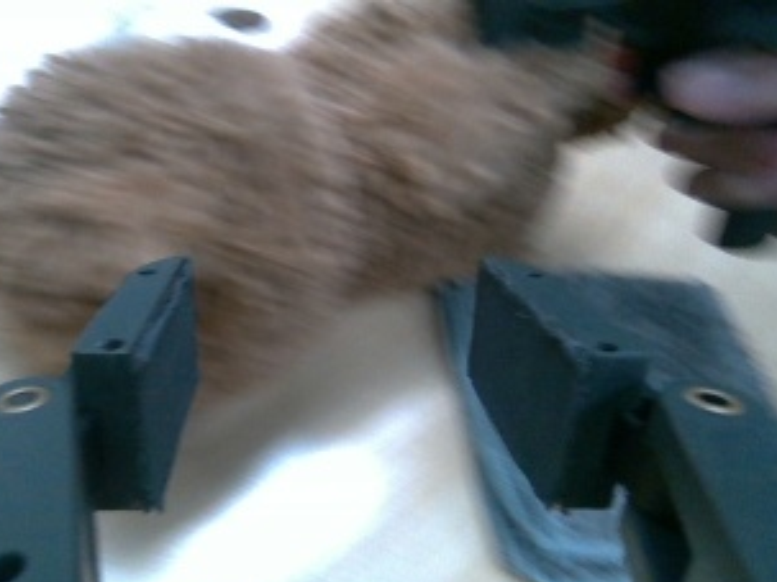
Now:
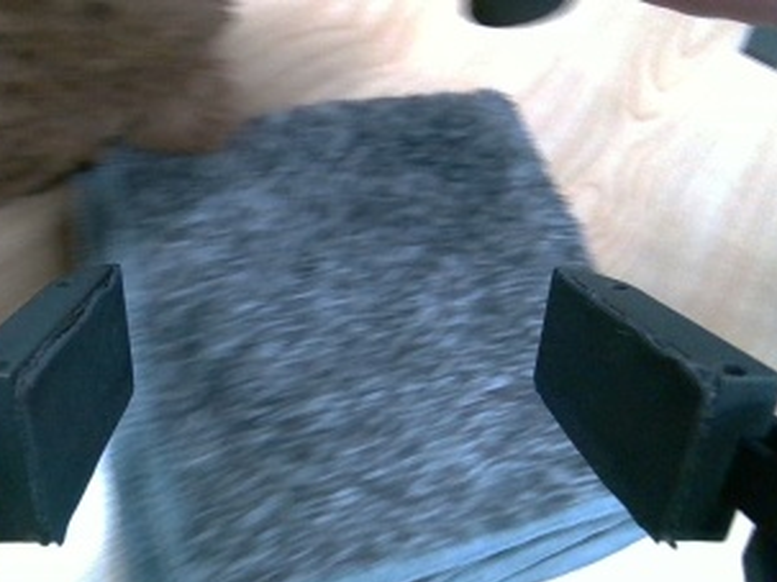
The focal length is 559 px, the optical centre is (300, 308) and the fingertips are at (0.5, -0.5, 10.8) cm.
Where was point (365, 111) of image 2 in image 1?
[618, 280]
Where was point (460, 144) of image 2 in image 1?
[679, 310]
